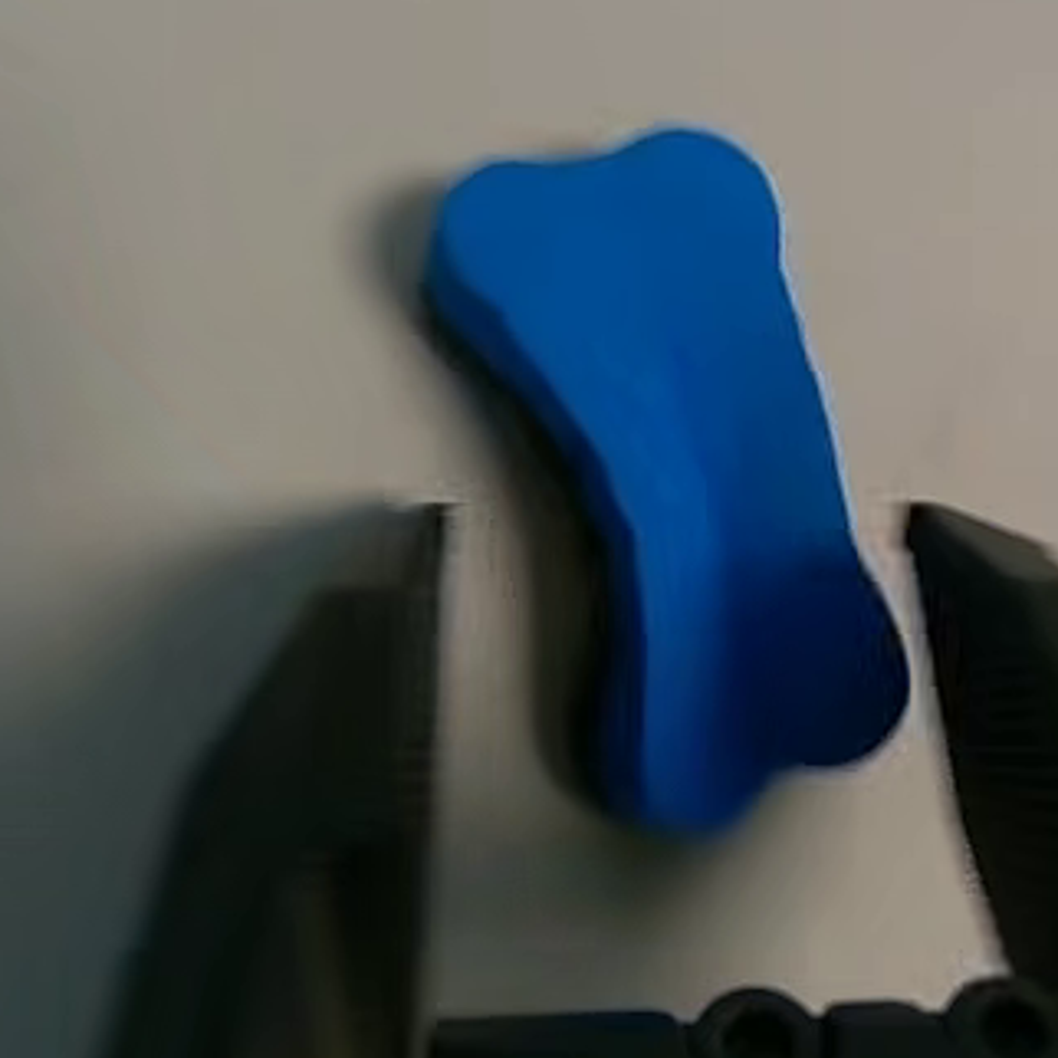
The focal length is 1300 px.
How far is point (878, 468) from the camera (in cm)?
16.7
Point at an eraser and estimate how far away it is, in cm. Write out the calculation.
Location: (675, 481)
Endpoints: (571, 157), (751, 802)
Apparent size = sqrt((751 - 571)^2 + (802 - 157)^2) = 670 px
Physical size ≈ 7.7 cm
Distance from the camera = focal length * physical size / apparent size = 1300 * 7.7 / 670 = 14.9 cm
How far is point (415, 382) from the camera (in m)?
0.15
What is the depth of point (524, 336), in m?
0.14
